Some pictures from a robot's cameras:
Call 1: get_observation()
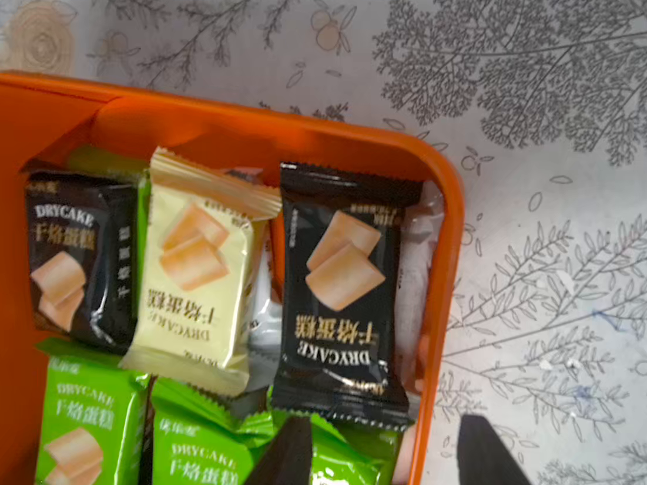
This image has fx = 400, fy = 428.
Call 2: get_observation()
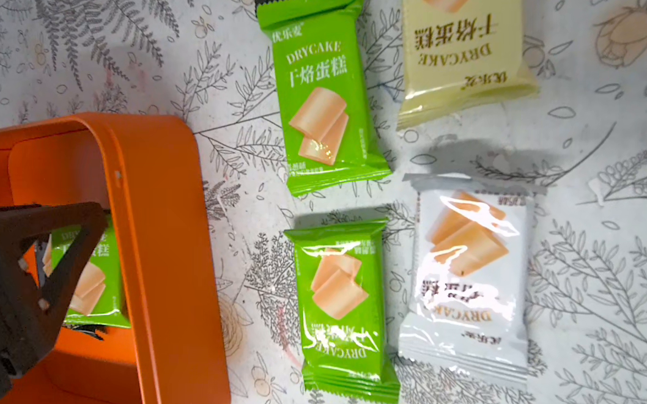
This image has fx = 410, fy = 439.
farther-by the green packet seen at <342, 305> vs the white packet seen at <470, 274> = 2.6 centimetres
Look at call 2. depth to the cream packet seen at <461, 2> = 15.6 centimetres
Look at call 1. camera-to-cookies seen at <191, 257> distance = 16.3 centimetres
